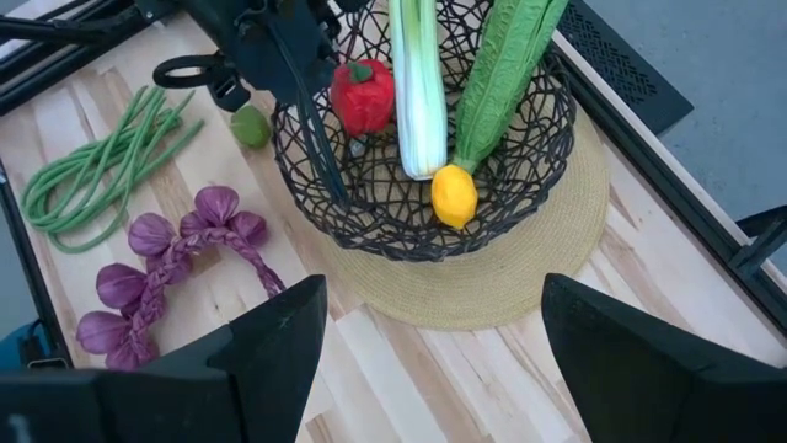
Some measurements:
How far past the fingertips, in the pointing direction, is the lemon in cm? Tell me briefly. Roughly 31.9 centimetres ahead of the tips.
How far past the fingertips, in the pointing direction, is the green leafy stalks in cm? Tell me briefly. Roughly 33.8 centimetres ahead of the tips.
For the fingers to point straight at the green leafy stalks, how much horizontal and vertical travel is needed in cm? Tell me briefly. You'd go 10.0 centimetres right and 5.6 centimetres up.
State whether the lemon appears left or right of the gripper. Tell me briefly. Should be right.
